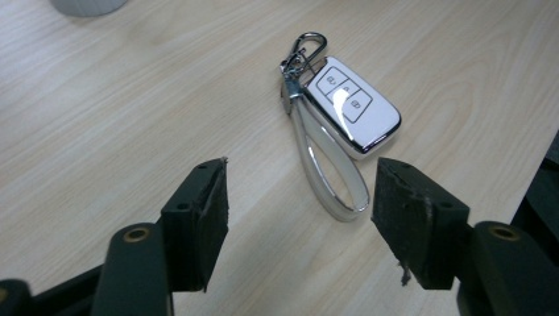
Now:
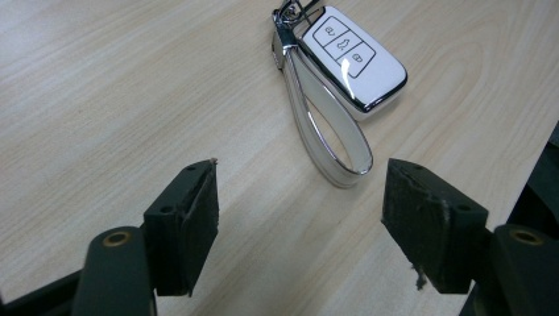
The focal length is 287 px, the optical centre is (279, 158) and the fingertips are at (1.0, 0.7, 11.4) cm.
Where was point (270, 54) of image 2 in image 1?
[279, 100]
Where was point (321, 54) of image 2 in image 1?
[323, 102]
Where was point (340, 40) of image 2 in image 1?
[340, 88]
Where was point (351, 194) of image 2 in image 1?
[351, 227]
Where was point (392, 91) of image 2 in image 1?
[387, 133]
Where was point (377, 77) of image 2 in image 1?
[374, 121]
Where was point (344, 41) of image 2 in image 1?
[344, 89]
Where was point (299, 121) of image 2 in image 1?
[305, 162]
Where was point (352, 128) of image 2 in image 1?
[351, 168]
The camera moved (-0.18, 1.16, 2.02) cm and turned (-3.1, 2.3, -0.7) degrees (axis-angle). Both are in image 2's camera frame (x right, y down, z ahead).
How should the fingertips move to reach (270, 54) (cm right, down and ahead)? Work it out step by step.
In image 1: (279, 100)
Lens distortion: small
Without the rotation = (279, 100) rotated by (3.1, -2.3, 0.7) degrees = (268, 84)
Parallax in y = 84 - 54 = 30 px
Pixels from centre = 84 - 158 = -74 px
Depth = (focal length × move down - pixels from centre × move ahead) / parallax = (287 × 1.16 - (-74) × 2.02) / 30 = (332.92 - (-149.48)) / 30 = 482.4 / 30 = 16.1 cm
Right of the camera = (x - centre x) × depth / focal length = (270 - 279) × 16.1 / 287 = -0.5 cm
Down from the camera = (y - centre y) × depth / focal length = (54 - 158) × 16.1 / 287 = -5.8 cm
From the fingertips = (right, down, depth) - fingertips = (-0.5, -5.8, 16.1) - (1.0, 0.7, 11.4) = (-1.5, -6.5, 4.7) cm
Between the fingers? no
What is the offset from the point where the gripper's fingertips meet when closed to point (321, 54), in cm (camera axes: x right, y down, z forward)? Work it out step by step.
In image 1: (323, 102)
Lens distortion: small
Without the rotation = (323, 102) rotated by (3.1, -2.3, 0.7) degrees = (313, 87)
Parallax in y = 87 - 54 = 33 px
Pixels from centre = 87 - 158 = -71 px
Depth = (focal length × move down - pixels from centre × move ahead) / parallax = (287 × 1.16 - (-71) × 2.02) / 33 = (332.92 - (-143.42)) / 33 = 476.34 / 33 = 14.4 cm
Right of the camera = (x - centre x) × depth / focal length = (321 - 279) × 14.4 / 287 = 2.1 cm
Down from the camera = (y - centre y) × depth / focal length = (54 - 158) × 14.4 / 287 = -5.2 cm
From the fingertips = (right, down, depth) - fingertips = (2.1, -5.2, 14.4) - (1.0, 0.7, 11.4) = (1.1, -5.9, 3.0) cm
Between the fingers? no
